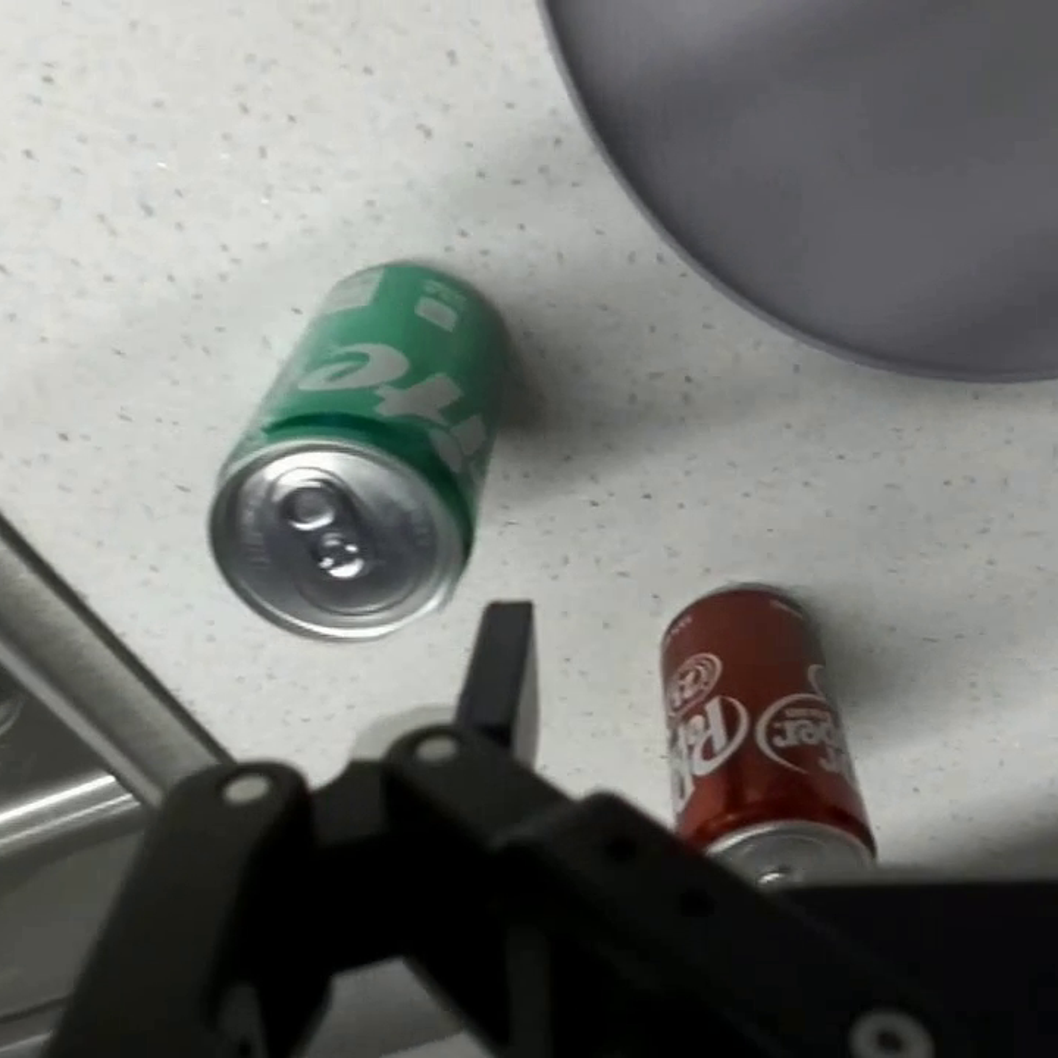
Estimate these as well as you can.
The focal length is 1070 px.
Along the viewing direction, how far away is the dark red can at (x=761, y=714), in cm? Roughly 31.6 centimeters from the viewpoint.
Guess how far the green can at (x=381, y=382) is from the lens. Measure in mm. 237 millimeters, roughly.
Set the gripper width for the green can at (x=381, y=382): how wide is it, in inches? 2.1 inches
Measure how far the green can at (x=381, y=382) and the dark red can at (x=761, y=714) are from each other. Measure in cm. 15.1 centimeters
